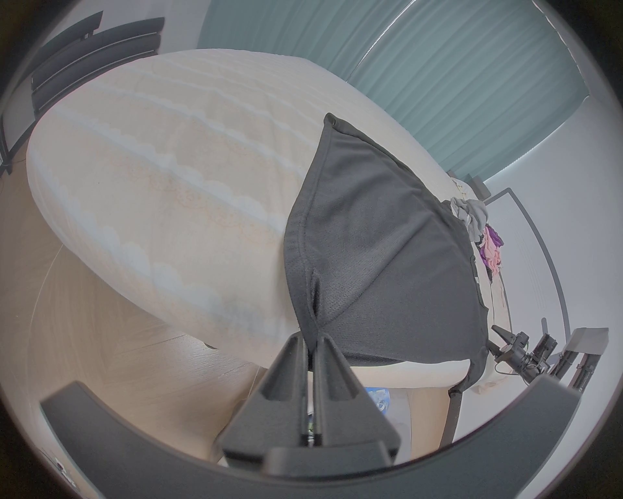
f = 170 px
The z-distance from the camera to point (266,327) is 10.8 centimeters.
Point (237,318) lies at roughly 10.1 centimeters from the camera.
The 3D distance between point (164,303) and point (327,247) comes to 13.2 centimeters.
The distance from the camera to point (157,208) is 9.1 centimeters.
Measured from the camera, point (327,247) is 14.6 centimeters away.
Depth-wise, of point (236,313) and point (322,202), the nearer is point (236,313).
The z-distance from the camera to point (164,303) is 8.6 centimeters.
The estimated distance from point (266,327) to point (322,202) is 12.2 centimeters.
